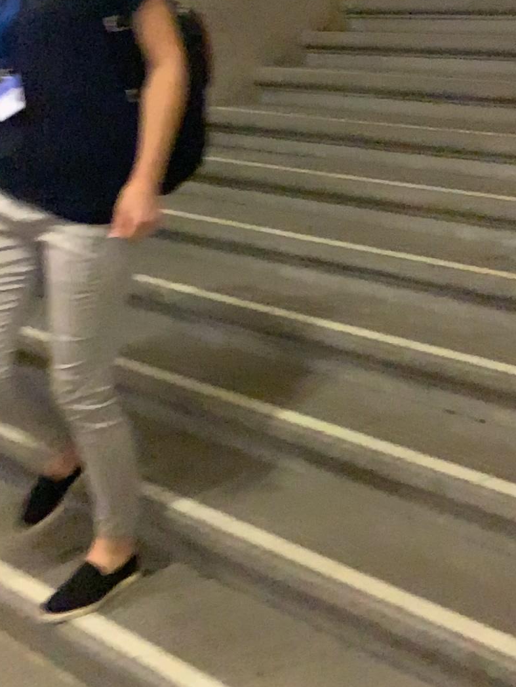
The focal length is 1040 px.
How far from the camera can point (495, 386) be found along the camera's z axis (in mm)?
2667

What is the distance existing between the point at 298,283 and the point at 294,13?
172 centimetres

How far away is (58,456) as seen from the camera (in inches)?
108

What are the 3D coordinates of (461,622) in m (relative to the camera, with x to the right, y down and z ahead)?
(0.40, 0.55, 2.09)

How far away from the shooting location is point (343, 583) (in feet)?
7.54

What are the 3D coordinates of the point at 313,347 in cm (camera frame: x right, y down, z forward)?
(16, 1, 304)

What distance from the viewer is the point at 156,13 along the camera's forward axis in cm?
210

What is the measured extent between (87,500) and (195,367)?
1.71 ft

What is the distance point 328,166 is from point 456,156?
458 mm

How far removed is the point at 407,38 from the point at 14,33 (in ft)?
8.64

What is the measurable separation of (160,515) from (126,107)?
42.3 inches

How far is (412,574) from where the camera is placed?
2314 mm

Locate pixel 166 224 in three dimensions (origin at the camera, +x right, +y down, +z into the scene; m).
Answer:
(-0.34, -0.44, 3.80)

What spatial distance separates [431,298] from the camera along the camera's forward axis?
3.03 meters

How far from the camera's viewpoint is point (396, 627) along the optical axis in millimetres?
2209

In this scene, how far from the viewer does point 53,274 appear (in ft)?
7.23

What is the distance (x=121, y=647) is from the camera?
2.26 meters
